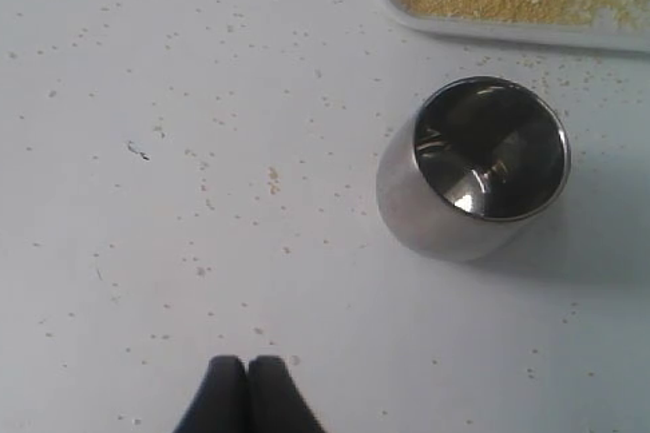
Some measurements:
### I'm curious how wide the small steel cup located at [474, 166] is. Report lengths in mm. Tell me briefly.
Close to 87 mm.

